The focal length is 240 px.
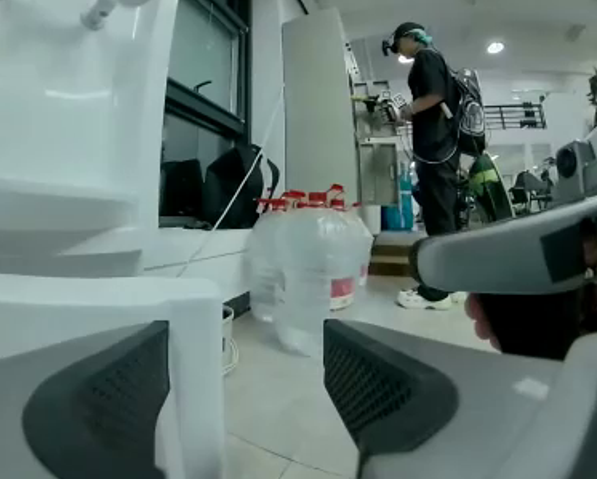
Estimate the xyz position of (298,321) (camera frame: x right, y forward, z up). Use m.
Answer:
(0.005, 0.758, -0.257)

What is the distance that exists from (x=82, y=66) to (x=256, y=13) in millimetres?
1981

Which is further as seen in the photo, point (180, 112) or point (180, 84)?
point (180, 112)

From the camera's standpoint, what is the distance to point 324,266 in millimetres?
747

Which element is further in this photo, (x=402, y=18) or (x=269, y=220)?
(x=402, y=18)

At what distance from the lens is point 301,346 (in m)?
0.741

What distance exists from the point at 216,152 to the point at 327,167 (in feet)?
2.417

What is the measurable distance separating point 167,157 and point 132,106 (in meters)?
1.104

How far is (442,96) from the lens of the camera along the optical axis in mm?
964

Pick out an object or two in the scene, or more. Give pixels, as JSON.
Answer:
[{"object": "cabinet door", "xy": [183, 446]}]

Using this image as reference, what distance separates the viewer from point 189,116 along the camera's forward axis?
3.627ft

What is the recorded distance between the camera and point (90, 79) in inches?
5.91

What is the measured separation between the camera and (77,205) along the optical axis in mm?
133

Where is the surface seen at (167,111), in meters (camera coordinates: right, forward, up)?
(-0.646, 0.991, 0.651)

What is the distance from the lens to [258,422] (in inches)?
17.63

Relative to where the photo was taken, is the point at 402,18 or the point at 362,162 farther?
the point at 402,18

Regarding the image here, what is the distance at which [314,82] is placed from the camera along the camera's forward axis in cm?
131.1

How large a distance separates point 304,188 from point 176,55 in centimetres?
101.7
